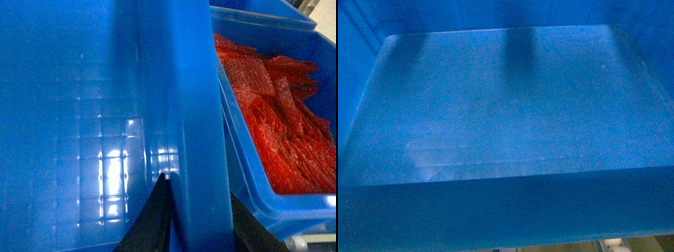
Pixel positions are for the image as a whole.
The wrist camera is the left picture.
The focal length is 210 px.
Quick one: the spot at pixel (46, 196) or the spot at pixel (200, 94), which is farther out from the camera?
The spot at pixel (46, 196).
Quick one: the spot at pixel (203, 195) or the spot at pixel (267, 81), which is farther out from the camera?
The spot at pixel (267, 81).
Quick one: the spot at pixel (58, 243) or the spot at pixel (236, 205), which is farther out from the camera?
The spot at pixel (58, 243).
